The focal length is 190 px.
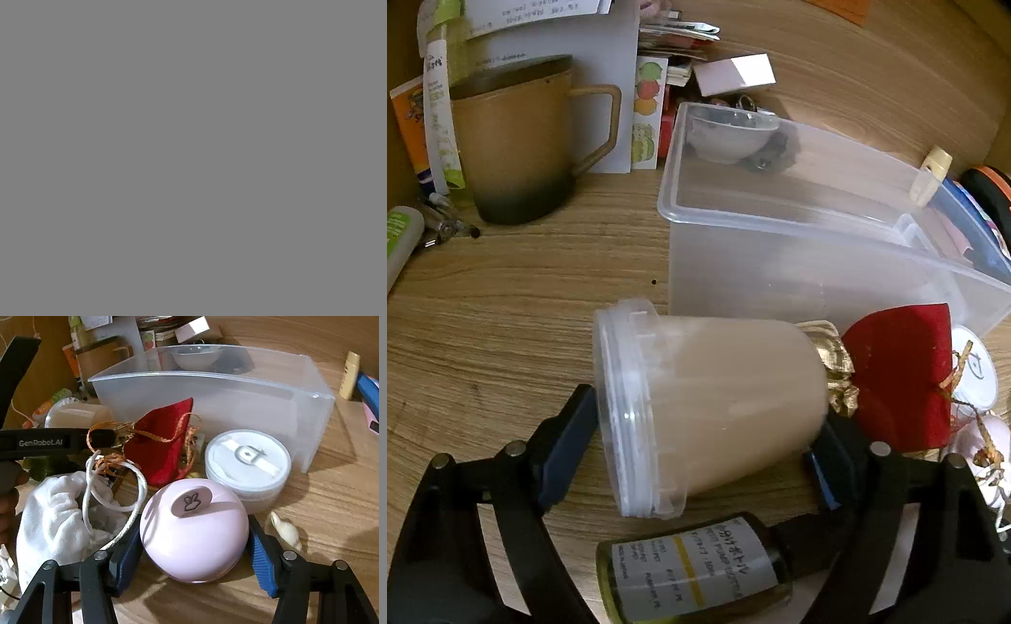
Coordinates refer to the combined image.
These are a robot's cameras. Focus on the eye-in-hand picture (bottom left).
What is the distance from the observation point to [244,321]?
0.930 feet

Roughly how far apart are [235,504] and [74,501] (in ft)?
0.297

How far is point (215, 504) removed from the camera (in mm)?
92

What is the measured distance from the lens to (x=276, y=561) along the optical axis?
6.6cm

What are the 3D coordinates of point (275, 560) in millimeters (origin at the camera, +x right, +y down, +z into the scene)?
(36, 38, 66)

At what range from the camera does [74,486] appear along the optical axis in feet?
0.323

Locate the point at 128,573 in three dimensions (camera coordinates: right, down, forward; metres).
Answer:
(-0.028, 0.047, 0.073)

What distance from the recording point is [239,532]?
0.086 metres

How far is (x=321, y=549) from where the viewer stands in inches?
3.92

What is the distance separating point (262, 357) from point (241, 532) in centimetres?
25.0

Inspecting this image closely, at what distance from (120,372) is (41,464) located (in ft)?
0.551

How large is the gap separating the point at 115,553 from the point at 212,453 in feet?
0.311

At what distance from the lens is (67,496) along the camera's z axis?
0.089 meters

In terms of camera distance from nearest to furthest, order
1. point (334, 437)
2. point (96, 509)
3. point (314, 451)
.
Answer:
point (96, 509), point (314, 451), point (334, 437)

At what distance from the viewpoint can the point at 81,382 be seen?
1.282ft

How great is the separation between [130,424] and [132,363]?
131mm

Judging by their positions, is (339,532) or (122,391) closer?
(339,532)

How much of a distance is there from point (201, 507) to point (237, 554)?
30mm

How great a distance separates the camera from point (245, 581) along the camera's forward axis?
0.096 m

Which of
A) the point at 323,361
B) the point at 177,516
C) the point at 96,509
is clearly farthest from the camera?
the point at 323,361

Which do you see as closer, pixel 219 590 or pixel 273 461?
pixel 219 590

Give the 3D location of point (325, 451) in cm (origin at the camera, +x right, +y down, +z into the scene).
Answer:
(14.9, -2.1, 16.5)

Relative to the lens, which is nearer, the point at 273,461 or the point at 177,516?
the point at 177,516
